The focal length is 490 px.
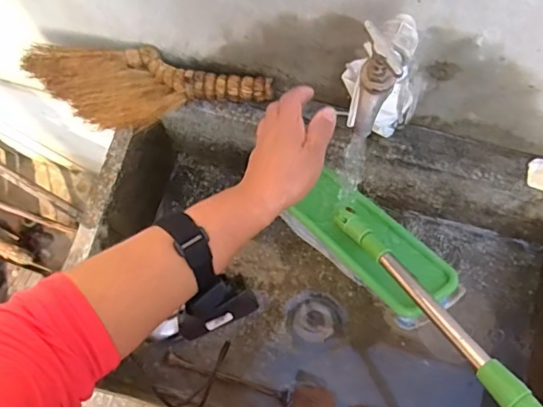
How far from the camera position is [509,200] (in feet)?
2.421

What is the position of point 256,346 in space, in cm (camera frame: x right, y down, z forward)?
(-2.5, 25.2, 84.7)

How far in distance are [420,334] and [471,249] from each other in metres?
0.178

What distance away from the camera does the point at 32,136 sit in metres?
1.451

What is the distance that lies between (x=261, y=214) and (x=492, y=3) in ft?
1.010

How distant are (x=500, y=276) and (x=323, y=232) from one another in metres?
0.392

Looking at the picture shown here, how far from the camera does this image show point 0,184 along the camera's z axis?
1621 millimetres

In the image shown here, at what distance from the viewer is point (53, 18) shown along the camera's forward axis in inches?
30.36

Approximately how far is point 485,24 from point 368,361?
567 mm

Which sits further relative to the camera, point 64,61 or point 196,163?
point 196,163

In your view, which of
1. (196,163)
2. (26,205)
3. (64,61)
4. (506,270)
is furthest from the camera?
(26,205)

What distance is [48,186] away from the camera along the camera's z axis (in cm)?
162.8

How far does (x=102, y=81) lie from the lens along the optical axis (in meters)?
0.751

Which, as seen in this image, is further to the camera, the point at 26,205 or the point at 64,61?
the point at 26,205

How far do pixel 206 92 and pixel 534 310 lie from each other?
650 mm

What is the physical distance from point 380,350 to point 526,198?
34.9 centimetres

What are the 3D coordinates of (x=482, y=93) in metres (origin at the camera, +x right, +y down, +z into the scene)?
(0.266, -0.136, 0.621)

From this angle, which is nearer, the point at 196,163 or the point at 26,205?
the point at 196,163

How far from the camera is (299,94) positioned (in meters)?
0.500

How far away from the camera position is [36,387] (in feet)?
0.985

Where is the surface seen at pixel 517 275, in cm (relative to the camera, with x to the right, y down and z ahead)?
(43.3, 12.7, 84.0)

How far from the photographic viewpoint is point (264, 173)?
0.453 meters

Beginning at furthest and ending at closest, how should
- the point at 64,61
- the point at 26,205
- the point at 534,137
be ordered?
the point at 26,205 > the point at 64,61 > the point at 534,137
